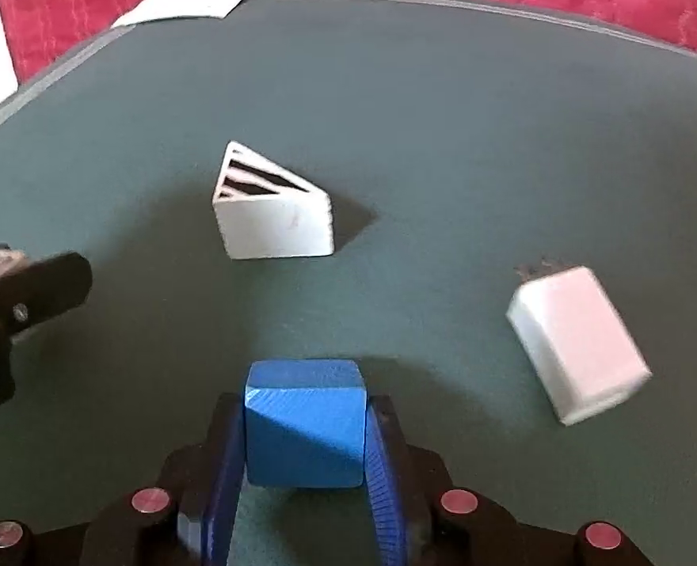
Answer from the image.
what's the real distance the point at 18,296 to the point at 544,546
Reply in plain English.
Roughly 14.1 cm in a straight line.
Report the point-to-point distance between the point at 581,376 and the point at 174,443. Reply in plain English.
Best guess: 12.1 cm.
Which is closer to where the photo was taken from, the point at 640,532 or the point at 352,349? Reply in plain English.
Pretty sure it's the point at 640,532.
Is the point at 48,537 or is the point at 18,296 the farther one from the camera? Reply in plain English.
The point at 18,296 lies farther out.
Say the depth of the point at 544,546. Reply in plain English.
Depth: 7.1 cm.
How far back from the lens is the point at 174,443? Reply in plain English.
It's about 13.7 cm away.
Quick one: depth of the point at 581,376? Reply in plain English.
Looks like 12.4 cm.
